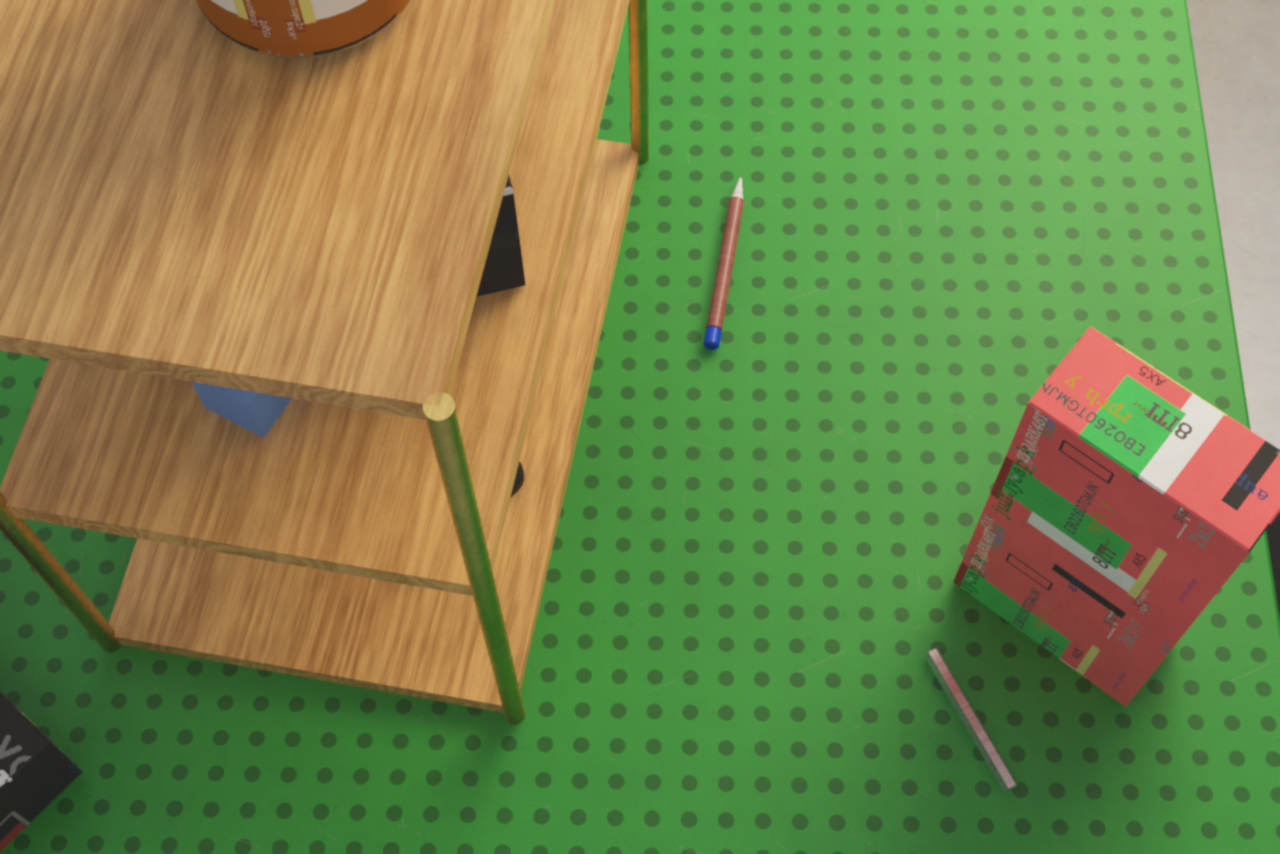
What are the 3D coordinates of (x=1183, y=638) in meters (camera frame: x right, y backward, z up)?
(0.241, -0.764, -0.094)

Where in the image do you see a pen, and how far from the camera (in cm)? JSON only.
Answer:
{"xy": [724, 269], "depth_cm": 84.3}

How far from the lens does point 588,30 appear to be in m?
0.73

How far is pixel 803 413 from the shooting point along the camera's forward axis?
0.82m

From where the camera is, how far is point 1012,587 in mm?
739

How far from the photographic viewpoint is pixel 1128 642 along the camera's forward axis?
0.70m

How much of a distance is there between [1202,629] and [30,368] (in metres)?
0.56

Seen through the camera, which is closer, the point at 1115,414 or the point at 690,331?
the point at 1115,414

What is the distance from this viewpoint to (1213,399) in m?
0.82

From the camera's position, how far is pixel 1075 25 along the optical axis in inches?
36.12

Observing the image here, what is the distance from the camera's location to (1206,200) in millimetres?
867

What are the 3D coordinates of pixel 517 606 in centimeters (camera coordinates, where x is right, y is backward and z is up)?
(-5.4, -76.3, -7.9)

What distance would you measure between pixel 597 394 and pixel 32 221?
1.138 feet

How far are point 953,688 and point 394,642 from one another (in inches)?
9.61

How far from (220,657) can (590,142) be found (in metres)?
0.28

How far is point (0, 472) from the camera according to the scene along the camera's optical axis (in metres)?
0.81

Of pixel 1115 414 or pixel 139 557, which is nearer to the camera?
pixel 1115 414

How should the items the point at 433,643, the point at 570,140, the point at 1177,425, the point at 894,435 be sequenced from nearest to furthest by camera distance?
the point at 1177,425 → the point at 570,140 → the point at 433,643 → the point at 894,435
